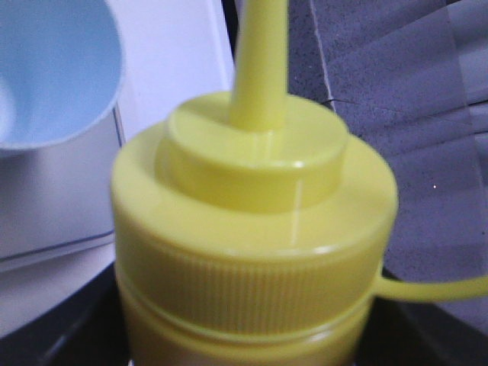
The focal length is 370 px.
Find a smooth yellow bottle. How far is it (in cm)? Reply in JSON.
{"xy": [255, 211], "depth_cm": 6.5}
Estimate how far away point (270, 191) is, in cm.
6.4
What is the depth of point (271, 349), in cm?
6.7
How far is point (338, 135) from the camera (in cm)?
7.5
